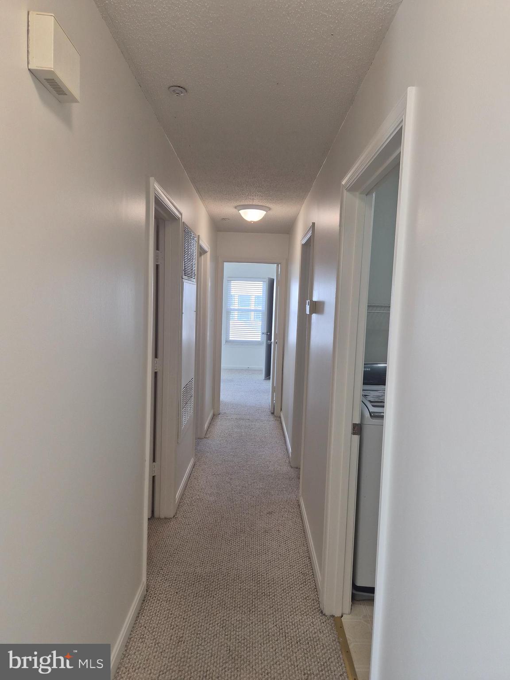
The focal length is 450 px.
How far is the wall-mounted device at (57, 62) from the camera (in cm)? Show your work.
Edges: (54, 16), (54, 96)
Real span ≈ 19.5 cm
Span in the image = 96 − 16 = 80 px
Depth = focal length × real span / span in the image = 450 × 19.5 / 80 = 109.7 cm
